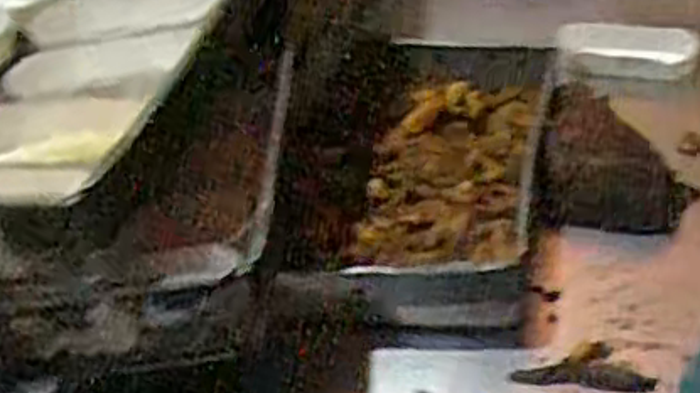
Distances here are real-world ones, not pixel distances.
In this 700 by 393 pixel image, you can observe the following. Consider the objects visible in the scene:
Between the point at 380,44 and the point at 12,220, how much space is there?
55.2 cm

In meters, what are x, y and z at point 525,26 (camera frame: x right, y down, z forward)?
(0.183, -0.178, 1.014)

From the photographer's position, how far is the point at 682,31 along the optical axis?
3.404ft

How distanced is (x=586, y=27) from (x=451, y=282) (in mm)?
409

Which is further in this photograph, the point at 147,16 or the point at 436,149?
the point at 436,149

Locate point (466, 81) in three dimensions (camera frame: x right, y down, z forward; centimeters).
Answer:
(11.9, -11.7, 100.0)

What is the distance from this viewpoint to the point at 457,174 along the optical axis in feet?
2.893

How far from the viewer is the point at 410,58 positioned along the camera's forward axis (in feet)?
3.375

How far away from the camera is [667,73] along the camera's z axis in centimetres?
103.6

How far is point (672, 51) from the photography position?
1038mm

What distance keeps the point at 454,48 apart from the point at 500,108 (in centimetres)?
11.0

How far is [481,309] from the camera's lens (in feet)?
2.519

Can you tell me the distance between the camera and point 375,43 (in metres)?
1.030

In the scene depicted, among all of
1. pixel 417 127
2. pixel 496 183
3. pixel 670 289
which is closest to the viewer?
pixel 670 289

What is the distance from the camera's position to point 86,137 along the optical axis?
0.634 meters

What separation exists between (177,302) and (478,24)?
0.555 metres

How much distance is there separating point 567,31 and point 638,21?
101 mm

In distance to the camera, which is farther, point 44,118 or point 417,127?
point 417,127

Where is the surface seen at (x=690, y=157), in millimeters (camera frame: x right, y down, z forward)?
(324, -37, 915)

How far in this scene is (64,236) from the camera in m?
0.563

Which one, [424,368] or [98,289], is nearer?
[98,289]

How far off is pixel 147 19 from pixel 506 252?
0.347 metres

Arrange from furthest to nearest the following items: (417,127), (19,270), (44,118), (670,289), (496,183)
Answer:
(417,127) > (496,183) > (670,289) > (44,118) > (19,270)
